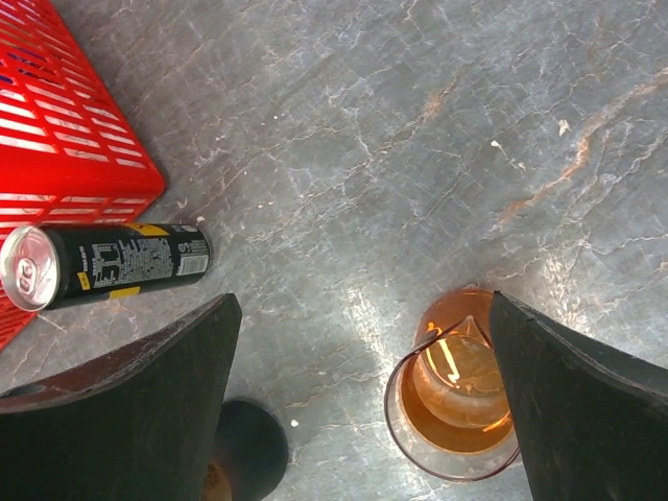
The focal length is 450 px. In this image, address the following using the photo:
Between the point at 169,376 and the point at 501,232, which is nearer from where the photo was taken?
the point at 169,376

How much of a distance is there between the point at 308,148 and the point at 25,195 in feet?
0.658

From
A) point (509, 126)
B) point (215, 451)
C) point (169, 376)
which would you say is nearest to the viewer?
point (169, 376)

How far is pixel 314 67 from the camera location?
375 mm

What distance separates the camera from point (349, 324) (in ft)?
1.234

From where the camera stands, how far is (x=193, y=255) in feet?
1.290

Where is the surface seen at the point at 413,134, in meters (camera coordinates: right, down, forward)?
(0.063, -0.091, 0.347)

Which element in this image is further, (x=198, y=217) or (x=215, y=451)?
(x=198, y=217)

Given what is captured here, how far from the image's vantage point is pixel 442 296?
1.133 feet

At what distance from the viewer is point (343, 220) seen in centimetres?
37.3

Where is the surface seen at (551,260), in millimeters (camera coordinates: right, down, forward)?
(158, 7, 314)

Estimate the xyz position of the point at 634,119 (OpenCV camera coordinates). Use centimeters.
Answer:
(20.5, -9.0, 29.0)

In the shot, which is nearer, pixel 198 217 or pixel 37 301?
pixel 37 301

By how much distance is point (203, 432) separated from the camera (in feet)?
0.392

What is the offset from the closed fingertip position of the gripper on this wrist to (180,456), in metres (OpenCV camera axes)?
(-0.045, 0.030, -0.043)

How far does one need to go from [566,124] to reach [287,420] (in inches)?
13.00

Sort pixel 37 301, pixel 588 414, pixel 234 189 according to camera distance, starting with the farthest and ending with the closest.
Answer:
pixel 234 189, pixel 37 301, pixel 588 414

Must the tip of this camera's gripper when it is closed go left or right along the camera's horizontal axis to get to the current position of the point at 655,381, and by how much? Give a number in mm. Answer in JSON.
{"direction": "right", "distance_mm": 45}

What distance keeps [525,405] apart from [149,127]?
1.405 feet

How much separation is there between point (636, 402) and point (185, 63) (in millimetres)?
447

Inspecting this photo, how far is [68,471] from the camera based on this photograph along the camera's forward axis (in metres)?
0.068

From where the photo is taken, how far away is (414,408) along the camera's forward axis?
9.77 inches

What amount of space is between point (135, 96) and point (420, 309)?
338mm

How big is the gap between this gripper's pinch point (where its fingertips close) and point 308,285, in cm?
24.1

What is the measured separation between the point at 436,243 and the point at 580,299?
111 millimetres

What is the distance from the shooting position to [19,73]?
0.346 metres

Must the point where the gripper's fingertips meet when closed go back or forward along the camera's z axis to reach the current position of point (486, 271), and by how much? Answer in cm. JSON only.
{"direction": "forward", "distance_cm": 18.3}
